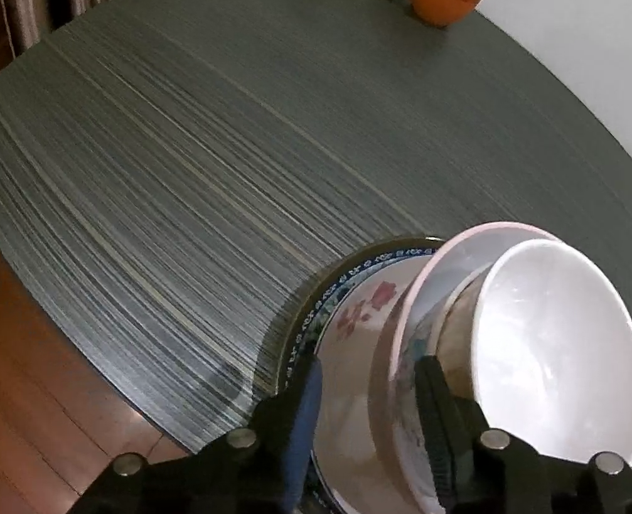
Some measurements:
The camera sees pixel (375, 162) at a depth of 275 millimeters.
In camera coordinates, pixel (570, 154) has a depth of 362 millimeters.
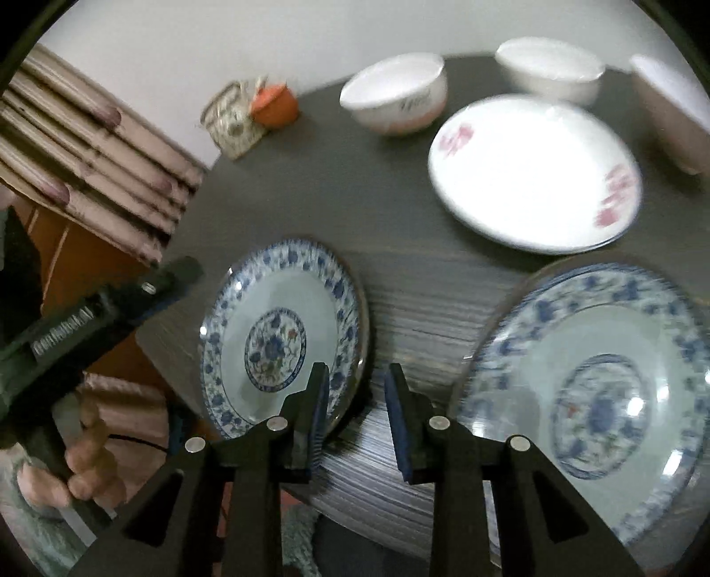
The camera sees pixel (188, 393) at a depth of 261 millimeters.
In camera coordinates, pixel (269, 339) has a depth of 217 millimeters.
